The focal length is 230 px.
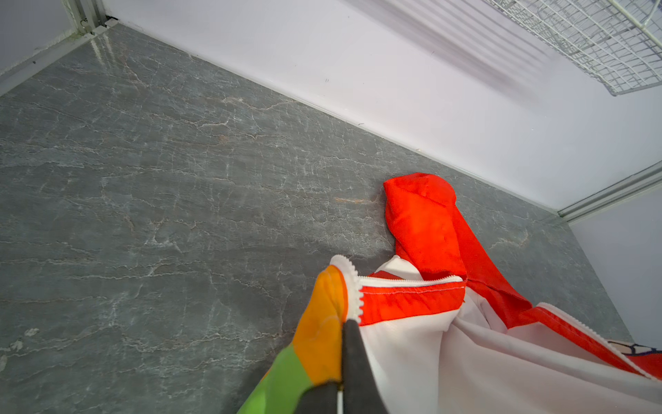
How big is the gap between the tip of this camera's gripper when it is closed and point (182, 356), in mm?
191

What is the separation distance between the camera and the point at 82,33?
1.166 feet

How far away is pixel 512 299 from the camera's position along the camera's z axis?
0.354 m

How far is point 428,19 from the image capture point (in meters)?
0.379

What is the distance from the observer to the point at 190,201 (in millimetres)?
277

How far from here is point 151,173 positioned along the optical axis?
0.276 metres

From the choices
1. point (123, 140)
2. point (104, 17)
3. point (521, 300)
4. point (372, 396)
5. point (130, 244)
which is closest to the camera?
point (372, 396)

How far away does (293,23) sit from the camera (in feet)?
1.286

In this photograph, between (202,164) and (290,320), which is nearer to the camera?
(290,320)

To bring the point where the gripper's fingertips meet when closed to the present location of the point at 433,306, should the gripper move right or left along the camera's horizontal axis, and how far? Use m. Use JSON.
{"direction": "right", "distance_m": 0.113}

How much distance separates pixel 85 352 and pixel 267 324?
0.142 meters

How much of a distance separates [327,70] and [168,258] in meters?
0.390

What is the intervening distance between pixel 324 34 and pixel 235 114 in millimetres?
201

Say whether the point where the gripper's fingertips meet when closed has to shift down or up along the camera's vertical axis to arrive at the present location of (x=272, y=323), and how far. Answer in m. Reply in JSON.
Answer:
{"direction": "down", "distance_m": 0.067}

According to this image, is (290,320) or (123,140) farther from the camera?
(123,140)

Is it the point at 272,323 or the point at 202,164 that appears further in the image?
the point at 202,164

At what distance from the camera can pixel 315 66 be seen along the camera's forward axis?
0.441m

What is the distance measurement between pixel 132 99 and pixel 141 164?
10.8cm

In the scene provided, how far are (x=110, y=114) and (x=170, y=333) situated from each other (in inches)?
10.59

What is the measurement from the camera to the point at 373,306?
0.229 metres

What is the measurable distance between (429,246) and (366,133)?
0.856ft

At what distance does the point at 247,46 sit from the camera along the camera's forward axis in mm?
421

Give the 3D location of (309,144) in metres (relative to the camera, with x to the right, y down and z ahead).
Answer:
(-0.045, -0.098, 0.407)

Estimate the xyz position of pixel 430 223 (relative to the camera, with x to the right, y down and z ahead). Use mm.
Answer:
(144, 27, 351)

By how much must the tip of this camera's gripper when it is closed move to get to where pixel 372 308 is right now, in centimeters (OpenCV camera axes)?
(3.7, 4.5, 13.3)

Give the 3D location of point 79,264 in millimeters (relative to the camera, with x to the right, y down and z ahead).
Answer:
(-232, 51, 210)

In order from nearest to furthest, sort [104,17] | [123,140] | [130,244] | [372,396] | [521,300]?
[372,396] → [130,244] → [123,140] → [521,300] → [104,17]
